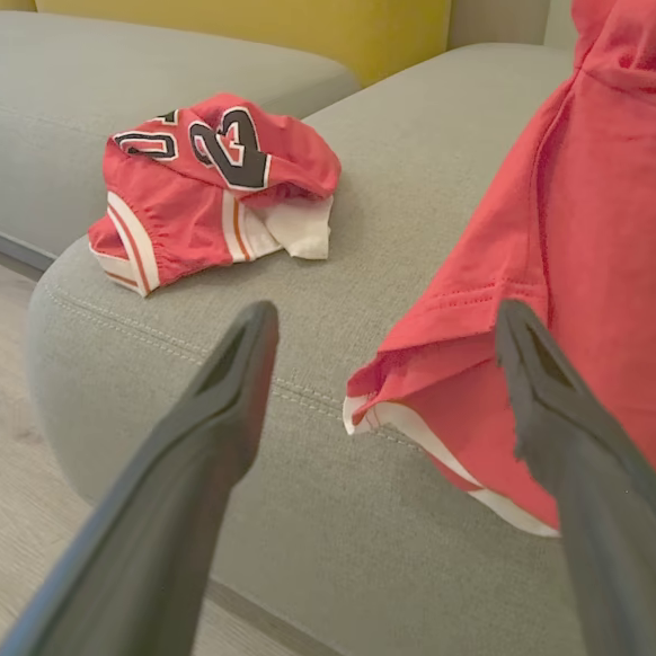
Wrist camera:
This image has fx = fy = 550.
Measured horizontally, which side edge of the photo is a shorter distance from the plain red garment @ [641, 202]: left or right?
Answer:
right
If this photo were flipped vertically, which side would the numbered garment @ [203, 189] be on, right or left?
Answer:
left
